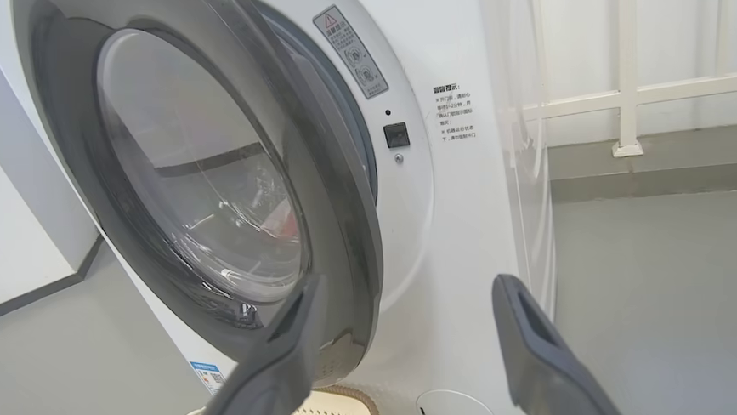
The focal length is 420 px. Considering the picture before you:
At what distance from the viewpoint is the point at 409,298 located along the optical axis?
0.440 metres

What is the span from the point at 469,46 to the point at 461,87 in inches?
1.17

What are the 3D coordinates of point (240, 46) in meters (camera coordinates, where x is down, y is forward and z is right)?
(-0.089, 0.233, -0.070)

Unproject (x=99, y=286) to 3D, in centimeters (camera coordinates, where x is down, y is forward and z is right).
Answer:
(26.2, 141.0, -89.4)

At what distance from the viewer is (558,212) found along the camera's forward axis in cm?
98.4

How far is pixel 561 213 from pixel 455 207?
0.725 m

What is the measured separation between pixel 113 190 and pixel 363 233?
1.314ft

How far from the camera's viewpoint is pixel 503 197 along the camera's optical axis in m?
0.343

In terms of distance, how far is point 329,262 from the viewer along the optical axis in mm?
287

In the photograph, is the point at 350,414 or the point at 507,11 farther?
the point at 350,414

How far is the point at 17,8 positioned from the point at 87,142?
0.495 ft

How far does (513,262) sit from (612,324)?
41.2 cm

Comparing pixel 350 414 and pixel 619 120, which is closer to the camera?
pixel 350 414

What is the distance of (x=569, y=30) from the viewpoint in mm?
901

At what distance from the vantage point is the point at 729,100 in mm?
893

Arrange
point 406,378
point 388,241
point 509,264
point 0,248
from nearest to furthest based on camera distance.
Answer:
point 509,264
point 388,241
point 406,378
point 0,248

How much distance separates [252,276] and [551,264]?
0.457m

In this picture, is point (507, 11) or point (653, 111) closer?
point (507, 11)

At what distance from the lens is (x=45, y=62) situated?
0.417m

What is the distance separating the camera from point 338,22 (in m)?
0.343

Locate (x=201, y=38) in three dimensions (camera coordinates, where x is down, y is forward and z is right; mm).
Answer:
(-103, 259, -101)

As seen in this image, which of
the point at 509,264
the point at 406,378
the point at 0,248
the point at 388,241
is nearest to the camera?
the point at 509,264

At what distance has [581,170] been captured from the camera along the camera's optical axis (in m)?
0.954
